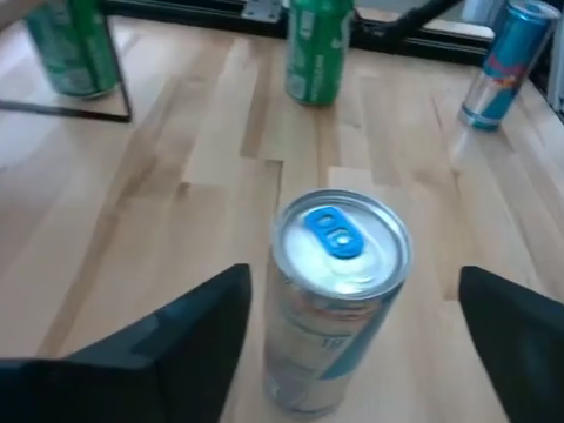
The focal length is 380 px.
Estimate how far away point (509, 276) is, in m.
0.31
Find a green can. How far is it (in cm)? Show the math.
Location: (66, 25)
Opposite edges: (41, 61), (107, 34)
Size in the image = sqrt((107 - 41)**2 + (61 - 34)**2) = 71 px
Real size ~ 6.6 cm
Distance from the camera = focal length * real size / size in the image = 380 * 6.6 / 71 = 35.3 cm
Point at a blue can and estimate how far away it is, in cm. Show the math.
Location: (531, 17)
Opposite edges: (488, 54), (526, 74)
Size in the image = sqrt((526 - 488)**2 + (74 - 54)**2) = 43 px
Real size ~ 4.6 cm
Distance from the camera = focal length * real size / size in the image = 380 * 4.6 / 43 = 40.7 cm
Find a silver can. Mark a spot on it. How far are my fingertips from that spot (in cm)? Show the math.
Where the fingertips would meet: at (357, 281), depth ~ 11.0 cm
Silver can: at (340, 236), depth ~ 13.9 cm
Ahead = object depth - fingertip depth = 13.9 - 11.0 = 2.9 cm
Right of the fingertips ~ -0.3 cm
Down from the fingertips ~ -1.1 cm
Total distance = sqrt(ahead**2 + right**2 + down**2) = sqrt(2.9**2 + (-0.3)**2 + (-1.1)**2) = 3.1 cm
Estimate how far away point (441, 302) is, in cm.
28.7
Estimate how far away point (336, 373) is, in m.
0.17
